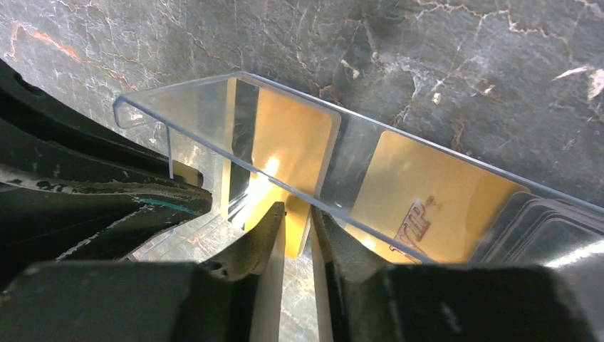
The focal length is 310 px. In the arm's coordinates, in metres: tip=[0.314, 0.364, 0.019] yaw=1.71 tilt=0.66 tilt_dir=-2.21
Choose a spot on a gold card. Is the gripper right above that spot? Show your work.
Gold card: at (431, 199)
Going straight down, the gripper lands at: (301, 204)
Error right in the picture ~ 0.058 m
Error up in the picture ~ 0.017 m
Picture right, in the arm's axes = (cos(yaw), sin(yaw)) = (cos(1.71), sin(1.71)) = (-0.139, 0.990)
Picture up, in the arm's axes = (-sin(yaw), cos(yaw)) = (-0.990, -0.139)
Move = error right * picture right + error up * picture up = 0.058 * (-0.139, 0.990) + 0.017 * (-0.990, -0.139) = (-0.025, 0.055) m
New position = tip + move = (0.314, 0.364) + (-0.025, 0.055) = (0.289, 0.419) m
Distance to move = sqrt((-0.025)**2 + 0.055**2) = 0.060 m
Lined up (within 0.02 m)? 0.060 >= 0.02, so no
